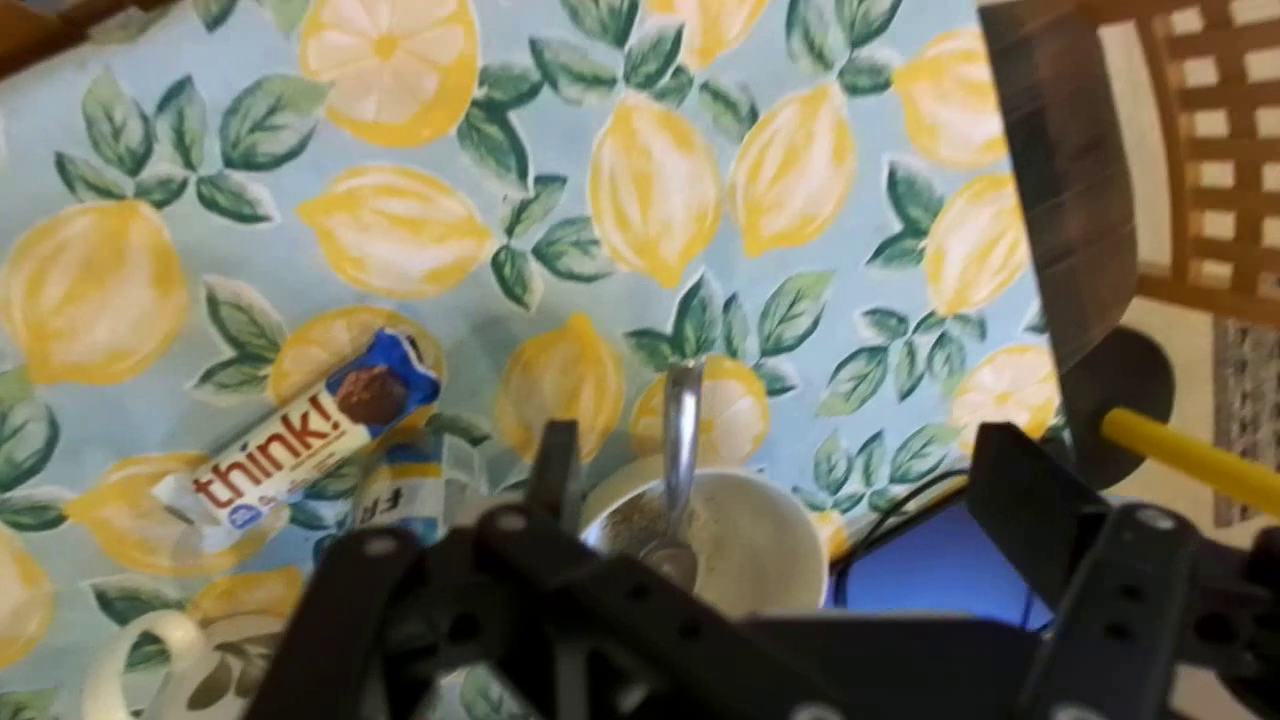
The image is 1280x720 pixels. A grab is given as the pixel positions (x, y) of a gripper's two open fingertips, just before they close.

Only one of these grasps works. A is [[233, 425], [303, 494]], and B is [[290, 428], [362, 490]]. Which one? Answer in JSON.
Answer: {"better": "A", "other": "finger_hits_object"}

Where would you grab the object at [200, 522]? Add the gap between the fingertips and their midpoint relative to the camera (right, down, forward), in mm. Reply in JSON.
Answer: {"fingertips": [[264, 391], [346, 477]], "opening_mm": 58, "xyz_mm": [-164, 36, 358]}

